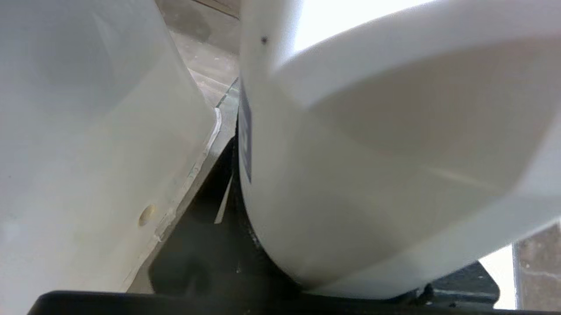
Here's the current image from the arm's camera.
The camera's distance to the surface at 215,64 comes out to 383 mm.
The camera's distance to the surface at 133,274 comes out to 227 mm.
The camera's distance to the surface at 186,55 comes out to 379 mm.
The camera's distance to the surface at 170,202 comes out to 252 mm.
